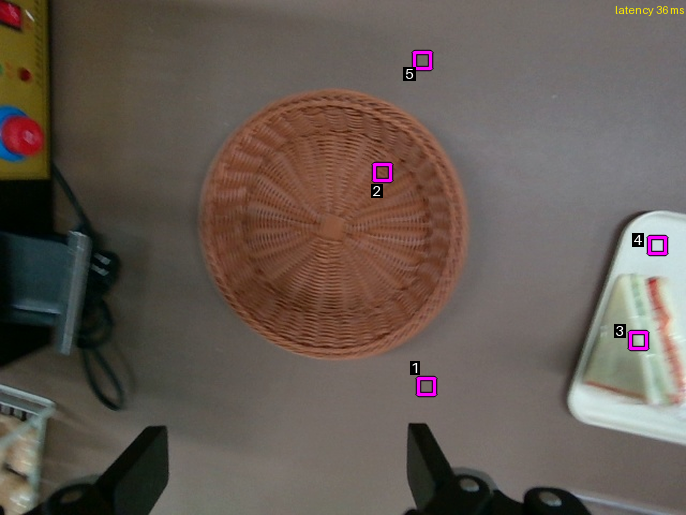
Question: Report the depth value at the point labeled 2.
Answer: The camera is 18.5 in from the point labeled 2.

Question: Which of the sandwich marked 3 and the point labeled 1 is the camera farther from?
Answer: The farther one is the point labeled 1.

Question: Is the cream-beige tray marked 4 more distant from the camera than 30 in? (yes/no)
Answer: No.

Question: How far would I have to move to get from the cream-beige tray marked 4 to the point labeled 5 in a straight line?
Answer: Looks like 13.1 in.

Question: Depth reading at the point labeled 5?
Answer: About 17.8 in.

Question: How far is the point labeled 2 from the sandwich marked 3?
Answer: Roughly 13.3 in.

